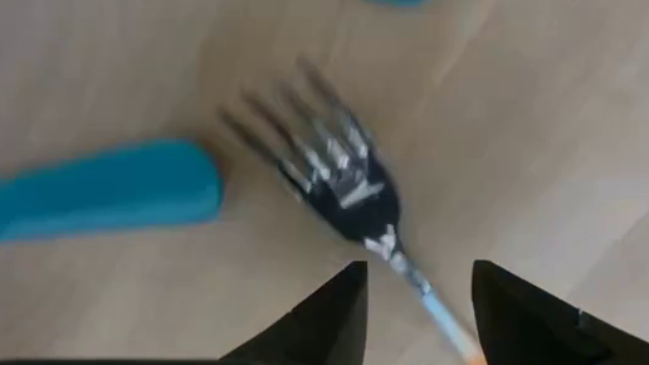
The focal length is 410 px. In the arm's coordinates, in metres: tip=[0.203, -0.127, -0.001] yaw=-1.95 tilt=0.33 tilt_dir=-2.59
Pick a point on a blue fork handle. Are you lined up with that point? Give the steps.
Blue fork handle: at (94, 191)
Going straight down, the gripper lands at: (409, 256)
Error right in the picture ≈ -0.068 m
Error up in the picture ≈ 0.034 m
Picture right, in the arm's axes = (cos(yaw), sin(yaw)) = (cos(-1.95), sin(-1.95)) = (-0.370, -0.929)
Picture up, in the arm's axes = (-sin(yaw), cos(yaw)) = (0.929, -0.370)
Move = error right × picture right + error up × picture up = -0.068 × (-0.370, -0.929) + 0.034 × (0.929, -0.370) = (0.057, 0.051) m
New position = tip + move = (0.203, -0.127) + (0.057, 0.051) = (0.260, -0.076) m
Length of the move = √(0.057² + 0.051²) = 0.076 m
Lined up (within 0.02 m)? 0.076 ≥ 0.02, so no
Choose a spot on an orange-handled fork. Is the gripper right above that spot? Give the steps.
Orange-handled fork: at (346, 191)
Going straight down, the gripper lands at: (409, 256)
Error right in the picture ≈ -0.017 m
Error up in the picture ≈ 0.024 m
Picture right, in the arm's axes = (cos(yaw), sin(yaw)) = (cos(-1.95), sin(-1.95)) = (-0.370, -0.929)
Picture up, in the arm's axes = (-sin(yaw), cos(yaw)) = (0.929, -0.370)
Move = error right × picture right + error up × picture up = -0.017 × (-0.370, -0.929) + 0.024 × (0.929, -0.370) = (0.029, 0.007) m
New position = tip + move = (0.203, -0.127) + (0.029, 0.007) = (0.232, -0.120) m
Length of the move = √(0.029² + 0.007²) = 0.030 m
Lined up (within 0.02 m)? 0.030 ≥ 0.02, so no
